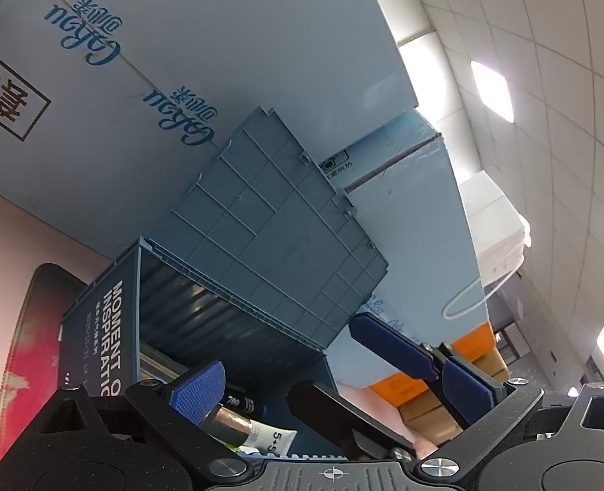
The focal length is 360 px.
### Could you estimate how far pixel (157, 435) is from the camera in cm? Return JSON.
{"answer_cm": 6.8}

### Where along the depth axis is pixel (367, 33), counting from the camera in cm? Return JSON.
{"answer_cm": 19.5}

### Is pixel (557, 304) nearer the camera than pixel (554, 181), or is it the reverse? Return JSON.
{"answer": "pixel (554, 181)"}

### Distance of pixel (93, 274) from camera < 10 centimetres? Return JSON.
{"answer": false}

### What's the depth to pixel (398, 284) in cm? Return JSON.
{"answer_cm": 37.5}

